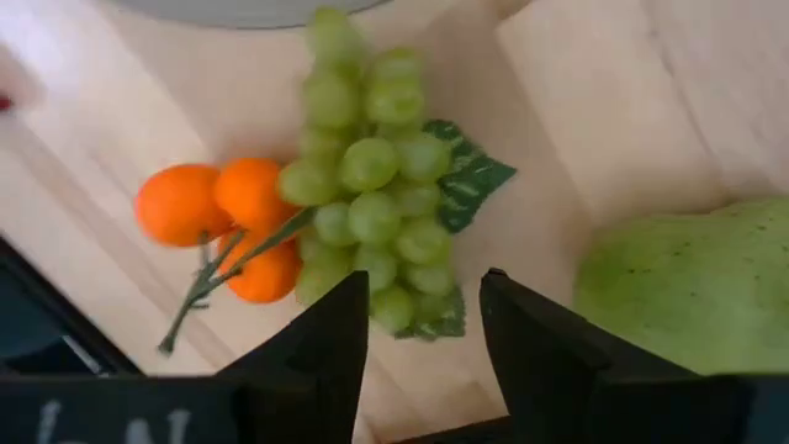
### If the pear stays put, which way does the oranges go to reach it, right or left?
right

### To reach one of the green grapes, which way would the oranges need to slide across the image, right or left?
right

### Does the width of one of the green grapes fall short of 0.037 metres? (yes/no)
yes

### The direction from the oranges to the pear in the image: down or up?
down

